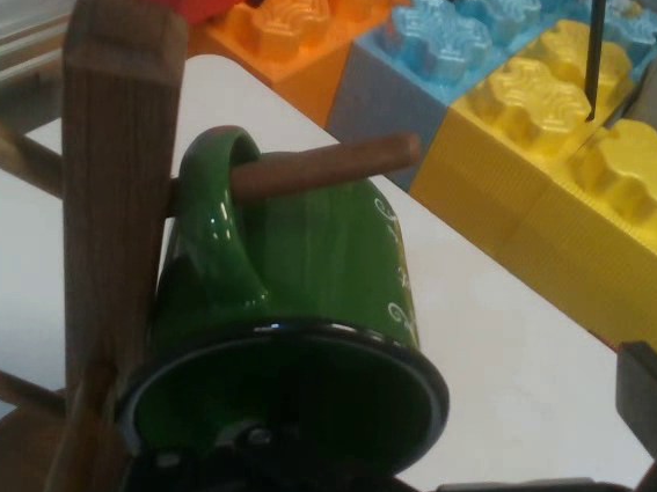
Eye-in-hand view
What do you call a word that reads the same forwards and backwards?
A word that reads the same both ways is called a palindrome.
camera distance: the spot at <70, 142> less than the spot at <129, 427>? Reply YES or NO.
YES
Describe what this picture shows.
A green mug with a dark rim hangs by its handle on a wooden rack, with large orange, blue and yellow toy blocks on the white surface behind it.
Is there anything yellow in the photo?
Yes, there is something yellow in the photo.
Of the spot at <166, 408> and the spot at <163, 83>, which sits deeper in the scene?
the spot at <166, 408>
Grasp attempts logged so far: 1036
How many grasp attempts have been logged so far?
1036 grasp attempts
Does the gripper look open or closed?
The gripper looks open, with its dark fingers apart at the edge of the view.
